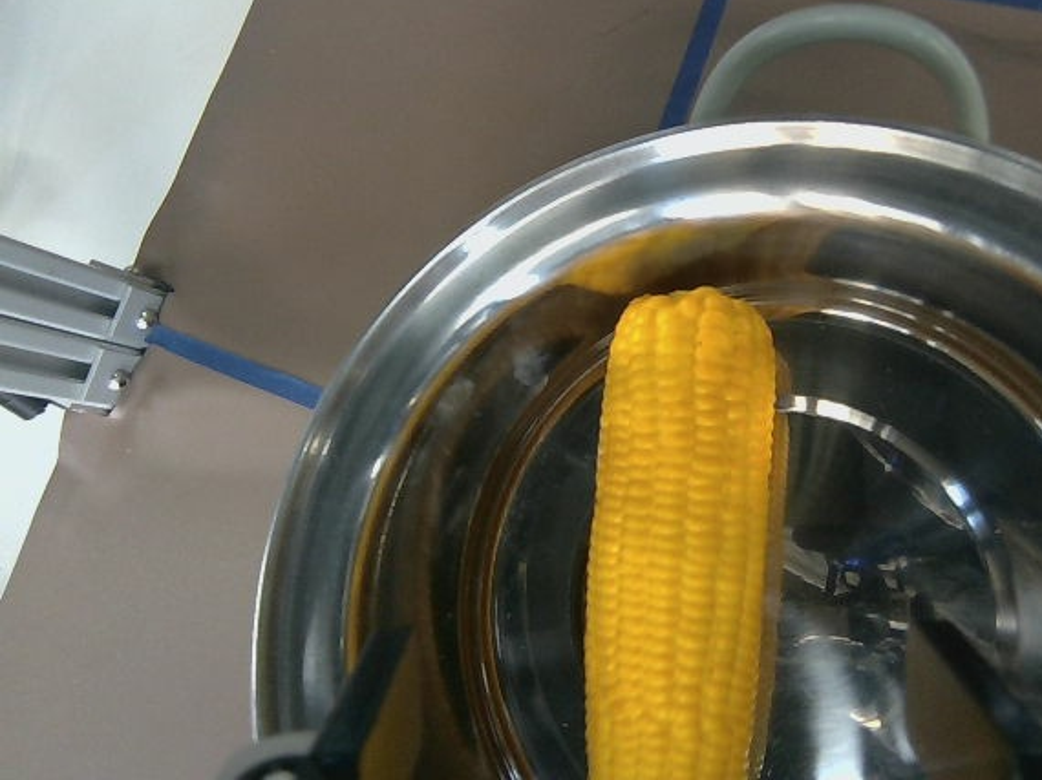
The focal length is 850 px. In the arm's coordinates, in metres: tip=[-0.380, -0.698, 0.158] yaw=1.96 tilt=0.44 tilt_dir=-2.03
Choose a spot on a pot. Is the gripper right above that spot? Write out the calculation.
Pot: at (964, 305)
Going straight down, the gripper lands at: (705, 620)
Error right in the picture ≈ 0.070 m
Error up in the picture ≈ 0.077 m
Picture right, in the arm's axes = (cos(yaw), sin(yaw)) = (cos(1.96), sin(1.96)) = (-0.379, 0.925)
Picture up, in the arm's axes = (-sin(yaw), cos(yaw)) = (-0.925, -0.379)
Move = error right × picture right + error up × picture up = 0.070 × (-0.379, 0.925) + 0.077 × (-0.925, -0.379) = (-0.098, 0.036) m
Goal = tip + move = (-0.380, -0.698) + (-0.098, 0.036) = (-0.478, -0.662) m
Distance to move = √((-0.098)² + 0.036²) = 0.104 m
Lined up (within 0.02 m)? 0.104 ≥ 0.02, so no
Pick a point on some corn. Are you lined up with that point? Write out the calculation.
Corn: at (688, 406)
Going straight down, the gripper lands at: (705, 620)
Error right in the picture ≈ -0.004 m
Error up in the picture ≈ 0.054 m
Picture right, in the arm's axes = (cos(yaw), sin(yaw)) = (cos(1.96), sin(1.96)) = (-0.379, 0.925)
Picture up, in the arm's axes = (-sin(yaw), cos(yaw)) = (-0.925, -0.379)
Move = error right × picture right + error up × picture up = -0.004 × (-0.379, 0.925) + 0.054 × (-0.925, -0.379) = (-0.048, -0.024) m
Goal = tip + move = (-0.380, -0.698) + (-0.048, -0.024) = (-0.428, -0.722) m
Distance to move = √((-0.048)² + (-0.024)²) = 0.054 m
Lined up (within 0.02 m)? 0.054 ≥ 0.02, so no
